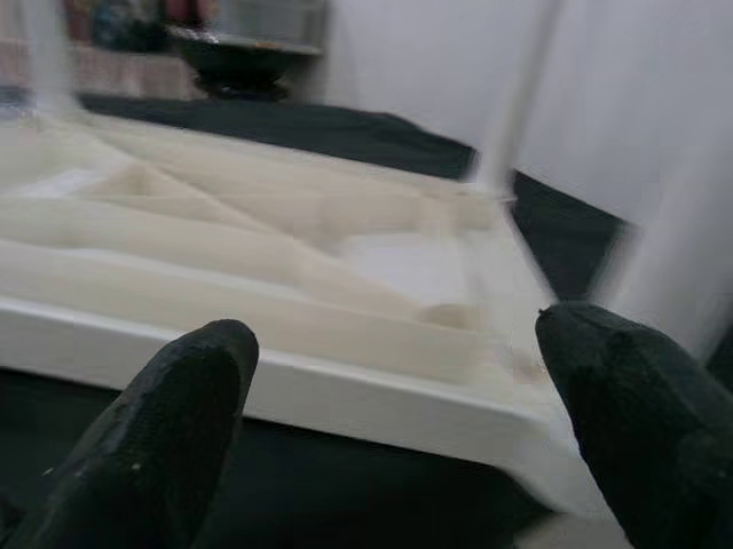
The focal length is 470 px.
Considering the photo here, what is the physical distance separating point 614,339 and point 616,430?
0.047 feet

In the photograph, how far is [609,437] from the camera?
0.076m

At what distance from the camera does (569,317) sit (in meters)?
0.092

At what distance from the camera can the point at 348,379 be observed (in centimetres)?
16.2

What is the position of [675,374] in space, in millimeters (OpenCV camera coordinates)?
(43, 14, 68)

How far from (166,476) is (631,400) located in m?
0.067

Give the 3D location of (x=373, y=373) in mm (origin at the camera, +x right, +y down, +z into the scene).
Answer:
(0, 35, 168)

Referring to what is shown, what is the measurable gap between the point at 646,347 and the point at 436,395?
9.5 cm

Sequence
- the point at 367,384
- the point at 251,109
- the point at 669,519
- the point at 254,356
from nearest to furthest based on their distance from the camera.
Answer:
the point at 669,519, the point at 254,356, the point at 367,384, the point at 251,109

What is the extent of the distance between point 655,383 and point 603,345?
0.039ft

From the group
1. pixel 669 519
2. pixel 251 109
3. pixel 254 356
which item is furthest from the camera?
pixel 251 109

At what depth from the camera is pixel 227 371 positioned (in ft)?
0.274

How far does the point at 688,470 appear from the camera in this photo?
61mm

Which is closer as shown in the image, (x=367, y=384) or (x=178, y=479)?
(x=178, y=479)

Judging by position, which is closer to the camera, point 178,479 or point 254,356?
point 178,479

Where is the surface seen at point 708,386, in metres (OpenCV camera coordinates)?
(0.046, 0.015, 0.066)

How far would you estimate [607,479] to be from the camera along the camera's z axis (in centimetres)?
7.7

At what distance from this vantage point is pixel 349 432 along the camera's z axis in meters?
0.171

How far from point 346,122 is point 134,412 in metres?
0.861

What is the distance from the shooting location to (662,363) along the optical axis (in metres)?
0.070

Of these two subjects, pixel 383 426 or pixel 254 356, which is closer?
pixel 254 356

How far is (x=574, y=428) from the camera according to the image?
0.287 ft
